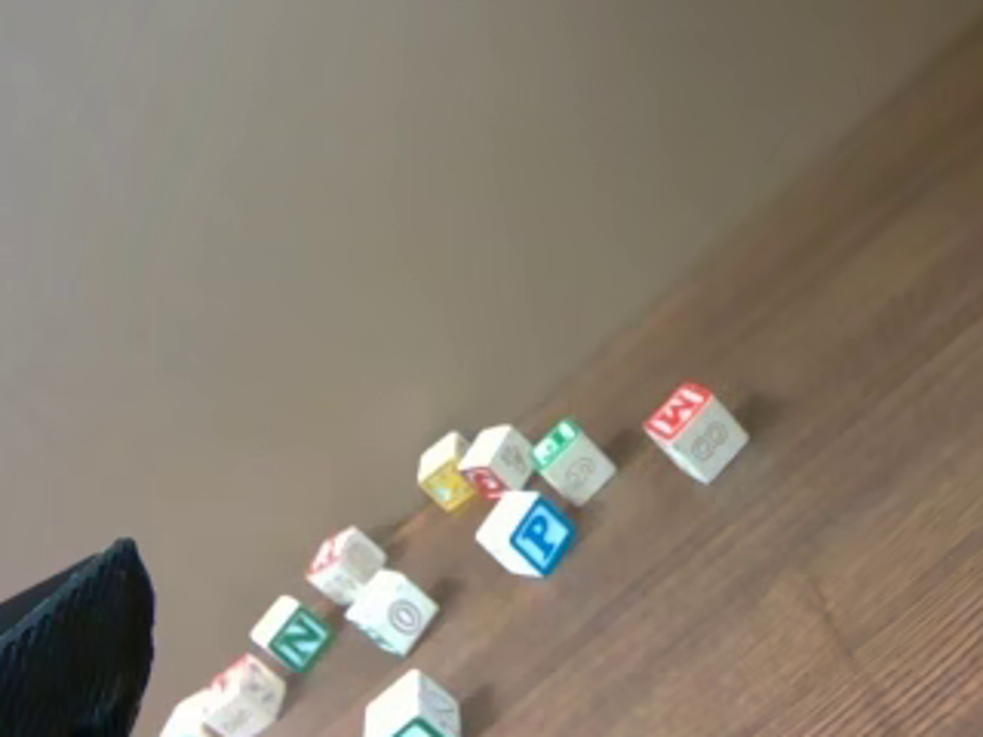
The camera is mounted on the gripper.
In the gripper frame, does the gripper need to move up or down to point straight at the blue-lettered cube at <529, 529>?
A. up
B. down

B.

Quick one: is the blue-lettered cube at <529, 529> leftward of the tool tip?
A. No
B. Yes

B.

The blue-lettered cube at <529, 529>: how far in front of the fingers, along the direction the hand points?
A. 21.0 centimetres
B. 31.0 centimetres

B.

